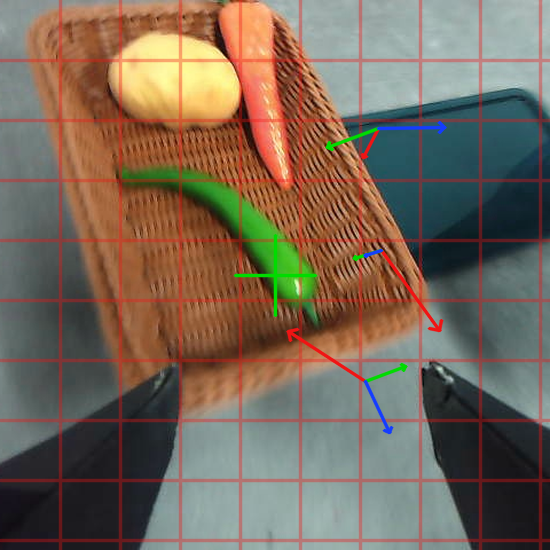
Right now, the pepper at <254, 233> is 22.6 centimeters from the gripper tips.
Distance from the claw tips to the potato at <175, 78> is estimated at 29.4 centimeters.
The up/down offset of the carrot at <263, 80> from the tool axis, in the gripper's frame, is 7.2 centimeters up.
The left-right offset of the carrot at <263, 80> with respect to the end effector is 3.1 centimeters to the left.
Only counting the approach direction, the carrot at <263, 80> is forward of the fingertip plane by 30.1 centimeters.
